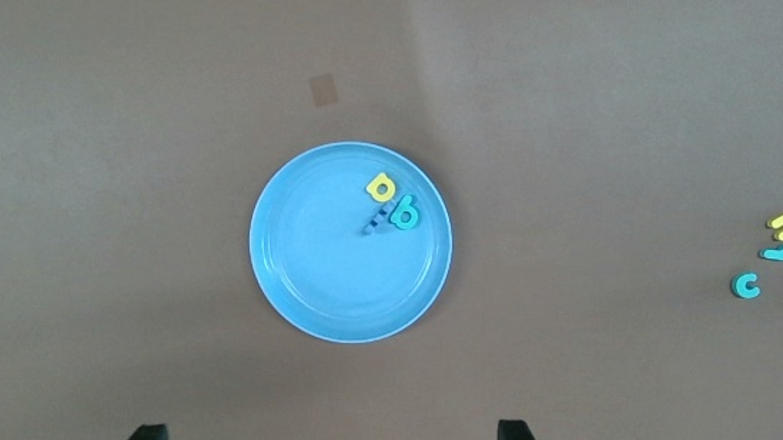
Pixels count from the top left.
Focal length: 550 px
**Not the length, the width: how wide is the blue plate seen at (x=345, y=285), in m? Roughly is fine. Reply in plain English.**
Side to side, the width of the blue plate seen at (x=345, y=285) is about 0.20 m.

